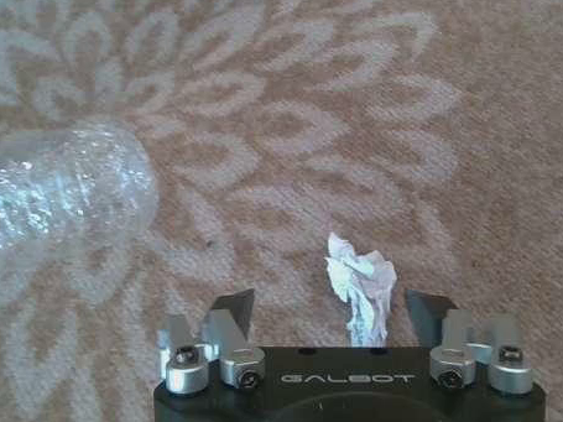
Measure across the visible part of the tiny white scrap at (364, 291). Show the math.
Actual size ≈ 2.8 cm
Edge pixels: (332, 288), (391, 294)
Apparent size = √((391 - 332)² + (294 - 288)²) = 59 px
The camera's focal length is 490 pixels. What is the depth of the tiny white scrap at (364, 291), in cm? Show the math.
Depth = focal length × actual size / apparent size = 490 × 2.8 / 59 = 23.3 cm
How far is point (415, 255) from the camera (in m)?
0.25
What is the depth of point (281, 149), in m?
0.28
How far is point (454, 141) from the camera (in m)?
0.28
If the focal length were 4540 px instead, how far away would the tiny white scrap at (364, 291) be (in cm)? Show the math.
Depth = focal length × actual size / apparent size = 4540 × 2.8 / 59 = 215.5 cm
